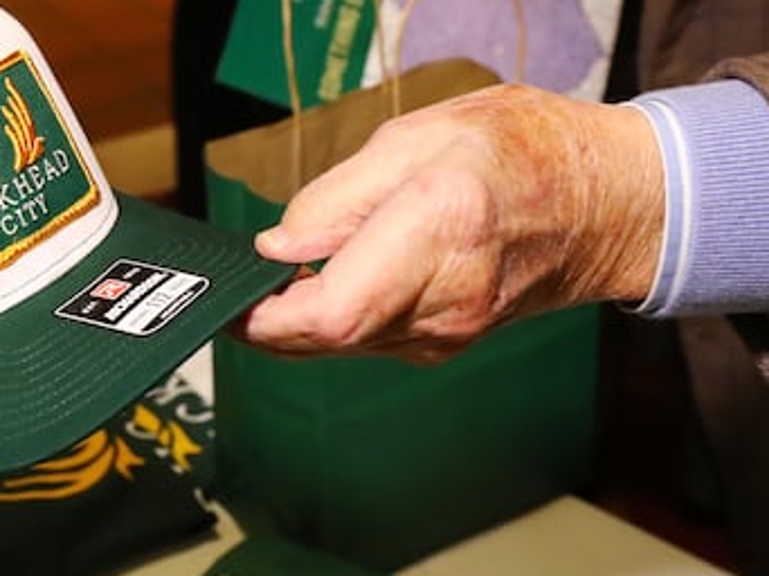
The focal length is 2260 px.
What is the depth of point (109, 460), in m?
1.603
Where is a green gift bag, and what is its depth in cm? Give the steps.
Position in the image: (387, 412)
Endpoints: (279, 124), (455, 538)
Apparent span = √((455 - 279)² + (538 - 124)²) = 450 px
Real span ≈ 31.5 cm
Distance from the camera = focal length × real span / apparent span = 2260 × 31.5 / 450 = 158.2 cm
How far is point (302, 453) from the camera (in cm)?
155.9
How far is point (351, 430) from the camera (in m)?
1.551
